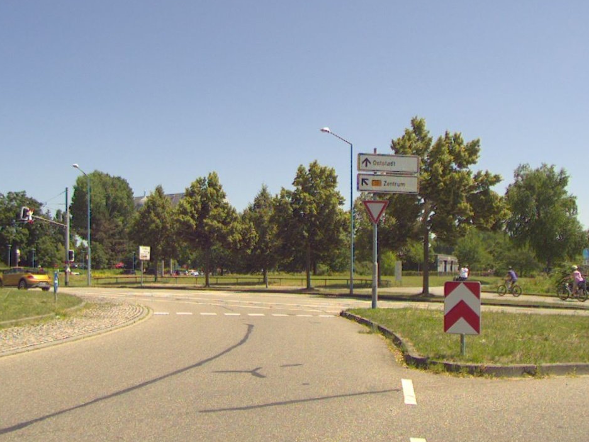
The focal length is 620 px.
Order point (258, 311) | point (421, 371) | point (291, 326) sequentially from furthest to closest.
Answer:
point (258, 311) > point (291, 326) > point (421, 371)

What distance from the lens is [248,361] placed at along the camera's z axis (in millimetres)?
9167

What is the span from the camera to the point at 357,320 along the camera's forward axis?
16.7m

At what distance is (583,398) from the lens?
7.45 metres

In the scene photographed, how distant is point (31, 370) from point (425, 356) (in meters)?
5.65

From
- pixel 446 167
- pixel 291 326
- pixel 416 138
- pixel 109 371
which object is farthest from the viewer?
pixel 416 138

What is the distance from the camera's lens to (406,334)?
11977 millimetres

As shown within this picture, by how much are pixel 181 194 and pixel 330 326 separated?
1487 inches

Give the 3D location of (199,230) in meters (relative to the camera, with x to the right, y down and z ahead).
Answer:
(-8.06, 0.80, 51.59)

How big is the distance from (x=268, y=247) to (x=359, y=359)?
37802 mm

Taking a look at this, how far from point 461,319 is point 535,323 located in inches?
214

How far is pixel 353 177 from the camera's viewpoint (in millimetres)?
19763

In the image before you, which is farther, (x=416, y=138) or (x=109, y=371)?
(x=416, y=138)

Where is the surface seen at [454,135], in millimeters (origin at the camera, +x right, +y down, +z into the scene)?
(9073, -4681, 37787)

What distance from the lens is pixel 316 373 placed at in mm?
8461

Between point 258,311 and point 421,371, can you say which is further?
point 258,311

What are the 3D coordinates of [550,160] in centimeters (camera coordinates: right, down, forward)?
(2386, -532, 6306)

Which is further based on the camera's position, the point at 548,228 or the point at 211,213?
the point at 548,228

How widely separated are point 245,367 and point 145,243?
4613cm

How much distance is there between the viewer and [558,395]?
7.53 m

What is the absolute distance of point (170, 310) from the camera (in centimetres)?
1859

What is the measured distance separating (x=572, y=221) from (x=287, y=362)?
59556 mm

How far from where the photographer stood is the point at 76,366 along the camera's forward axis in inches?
324
